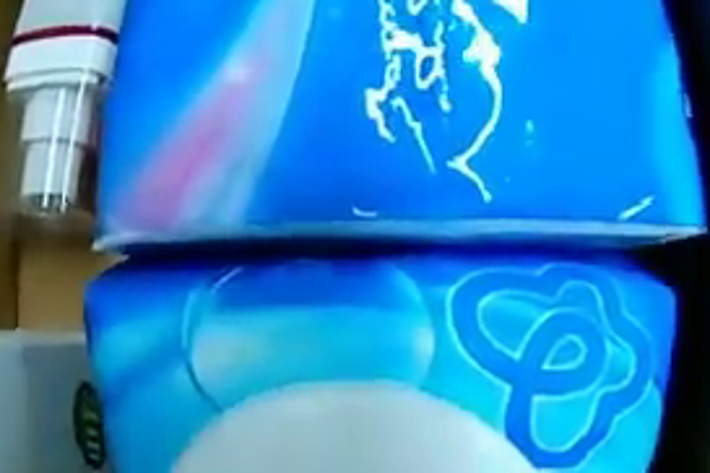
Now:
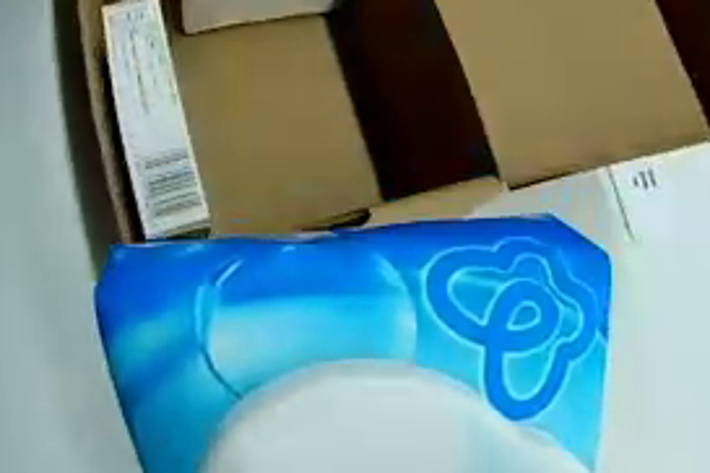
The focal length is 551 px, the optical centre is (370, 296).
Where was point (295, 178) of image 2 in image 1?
out of view
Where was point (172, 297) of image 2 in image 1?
moved
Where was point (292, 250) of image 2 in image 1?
moved
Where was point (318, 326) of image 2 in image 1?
moved
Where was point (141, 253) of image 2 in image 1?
moved
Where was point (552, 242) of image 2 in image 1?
moved
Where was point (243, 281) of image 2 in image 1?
moved
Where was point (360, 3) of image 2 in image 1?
hidden
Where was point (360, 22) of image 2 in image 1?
hidden
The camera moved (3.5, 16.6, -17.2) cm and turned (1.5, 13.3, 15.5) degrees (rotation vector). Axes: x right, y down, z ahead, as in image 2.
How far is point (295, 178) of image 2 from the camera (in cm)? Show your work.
Same point in image 1: out of view, so can't triangulate
Depth by eye ≈ 29.3 cm
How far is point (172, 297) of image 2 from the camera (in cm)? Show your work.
Same point in image 1: it moved, so can't triangulate
Depth by eye ≈ 7.5 cm
